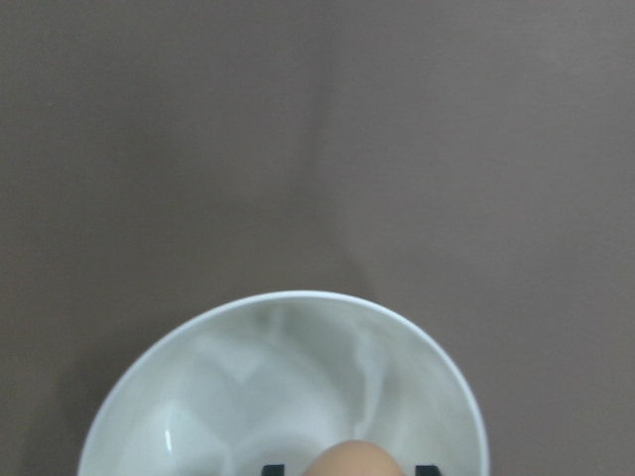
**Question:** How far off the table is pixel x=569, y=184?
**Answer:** 0.000 m.

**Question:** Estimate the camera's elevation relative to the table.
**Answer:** 0.189 m.

